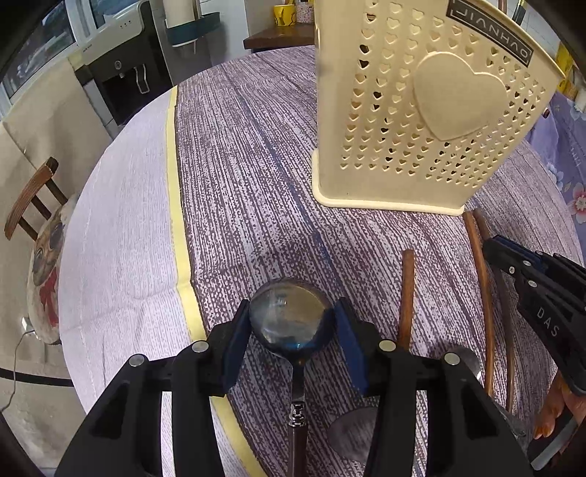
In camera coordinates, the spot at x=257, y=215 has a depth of 15 centimeters.
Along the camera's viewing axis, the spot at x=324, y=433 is 9 centimeters out.
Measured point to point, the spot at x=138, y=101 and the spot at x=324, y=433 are 90 centimeters apart.
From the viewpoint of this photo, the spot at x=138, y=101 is 50 centimeters away.
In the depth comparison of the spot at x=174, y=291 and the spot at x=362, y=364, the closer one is the spot at x=362, y=364.
